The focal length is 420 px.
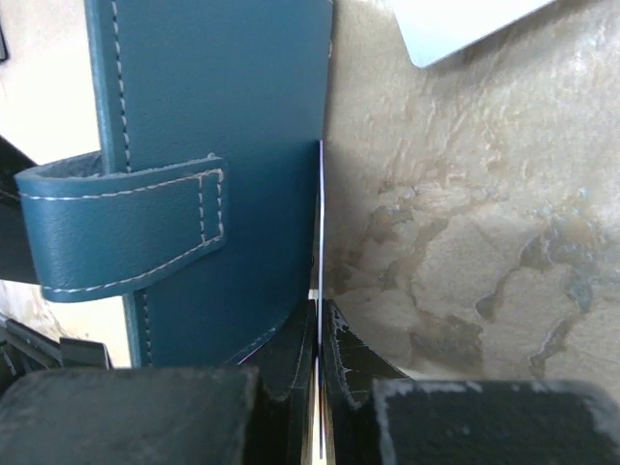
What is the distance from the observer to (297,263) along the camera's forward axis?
0.140 m

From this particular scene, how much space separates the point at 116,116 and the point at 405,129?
0.080 m

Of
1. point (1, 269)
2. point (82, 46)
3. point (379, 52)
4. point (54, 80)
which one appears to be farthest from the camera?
point (54, 80)

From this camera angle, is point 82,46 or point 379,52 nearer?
point 379,52

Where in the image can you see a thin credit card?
[322,232]

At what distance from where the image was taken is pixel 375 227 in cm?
13.9

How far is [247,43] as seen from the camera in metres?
0.096

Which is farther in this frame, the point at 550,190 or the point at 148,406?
the point at 550,190

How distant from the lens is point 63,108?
0.251 meters

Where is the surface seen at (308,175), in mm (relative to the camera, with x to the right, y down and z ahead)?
(0, -18, 135)

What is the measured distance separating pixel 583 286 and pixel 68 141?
275mm

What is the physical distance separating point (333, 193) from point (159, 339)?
78 mm

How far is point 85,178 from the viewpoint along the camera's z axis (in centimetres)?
6.8

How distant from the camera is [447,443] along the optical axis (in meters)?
0.029

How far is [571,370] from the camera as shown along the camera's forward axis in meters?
0.112

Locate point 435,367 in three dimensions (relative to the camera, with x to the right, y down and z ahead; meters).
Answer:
(0.042, 0.045, 0.138)

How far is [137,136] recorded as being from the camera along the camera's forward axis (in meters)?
0.077

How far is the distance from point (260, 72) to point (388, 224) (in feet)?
0.202
